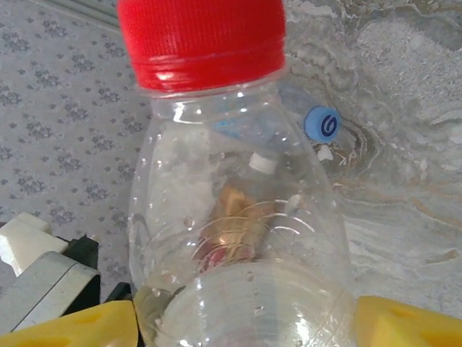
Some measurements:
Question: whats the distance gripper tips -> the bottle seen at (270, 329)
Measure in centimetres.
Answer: 1.4

